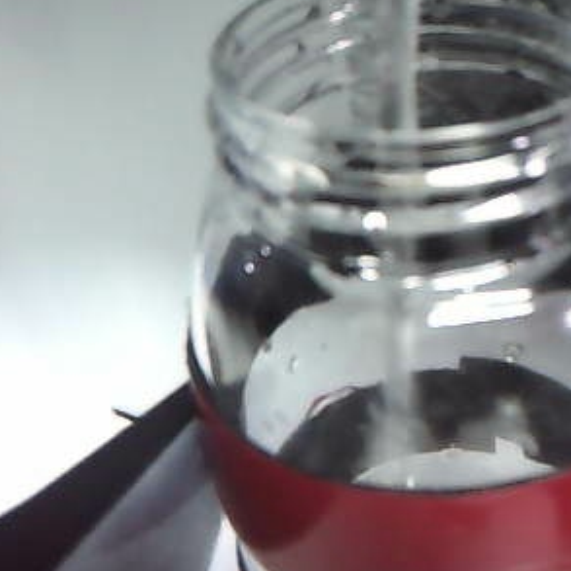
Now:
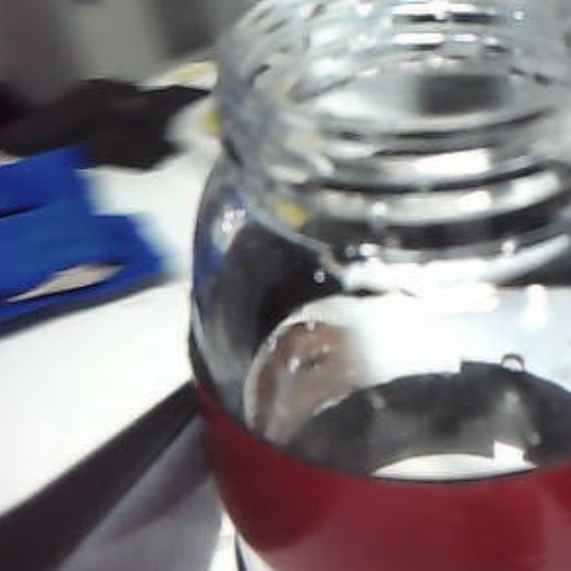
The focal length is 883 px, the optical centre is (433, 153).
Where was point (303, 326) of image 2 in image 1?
moved
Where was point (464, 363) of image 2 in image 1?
moved
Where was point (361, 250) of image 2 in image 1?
moved
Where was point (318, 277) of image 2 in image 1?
moved
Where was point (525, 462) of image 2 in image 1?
moved
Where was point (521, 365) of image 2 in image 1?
moved
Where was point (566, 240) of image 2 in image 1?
moved
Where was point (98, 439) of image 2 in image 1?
out of view
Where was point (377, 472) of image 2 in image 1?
moved
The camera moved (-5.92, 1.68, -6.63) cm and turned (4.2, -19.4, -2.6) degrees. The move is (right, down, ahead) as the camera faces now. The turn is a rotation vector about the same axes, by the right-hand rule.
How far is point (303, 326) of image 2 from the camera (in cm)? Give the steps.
Same point in image 1: it moved, so can't triangulate
Depth ≈ 8.5 cm
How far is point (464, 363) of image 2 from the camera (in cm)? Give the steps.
Same point in image 1: it moved, so can't triangulate
Depth ≈ 8.2 cm
